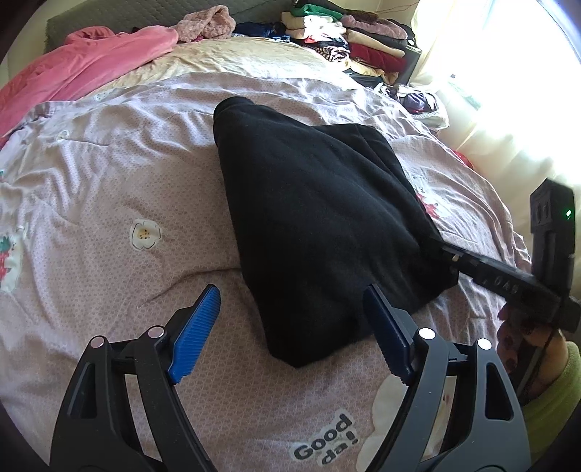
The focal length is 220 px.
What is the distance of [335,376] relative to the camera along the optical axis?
0.13 meters

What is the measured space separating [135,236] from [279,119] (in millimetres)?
171

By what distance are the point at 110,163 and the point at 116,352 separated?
24.0 centimetres

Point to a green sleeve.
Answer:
[552,410]

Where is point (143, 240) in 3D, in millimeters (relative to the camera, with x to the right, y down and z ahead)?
(-124, 8, 160)

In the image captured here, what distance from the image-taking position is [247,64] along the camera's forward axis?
1.827 ft

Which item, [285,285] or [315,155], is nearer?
[285,285]

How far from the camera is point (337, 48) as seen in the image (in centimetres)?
107.2

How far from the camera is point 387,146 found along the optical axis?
0.22m

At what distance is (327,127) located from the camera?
23.0cm

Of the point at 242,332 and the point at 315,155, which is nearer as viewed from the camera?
the point at 242,332

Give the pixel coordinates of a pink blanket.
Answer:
(90, 61)

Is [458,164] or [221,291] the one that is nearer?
[221,291]

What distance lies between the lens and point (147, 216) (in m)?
0.17

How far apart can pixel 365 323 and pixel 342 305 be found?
0.02 m

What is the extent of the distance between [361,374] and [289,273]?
3.74 inches

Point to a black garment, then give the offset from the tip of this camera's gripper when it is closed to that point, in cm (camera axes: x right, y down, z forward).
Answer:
(320, 225), offset (1.8, -3.8, -0.1)

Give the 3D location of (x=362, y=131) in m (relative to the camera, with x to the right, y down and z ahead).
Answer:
(0.083, -0.114, 0.229)

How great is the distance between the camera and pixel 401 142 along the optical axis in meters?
0.33

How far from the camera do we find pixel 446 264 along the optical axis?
0.520ft

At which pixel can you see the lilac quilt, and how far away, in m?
(108, 174), 0.186 m
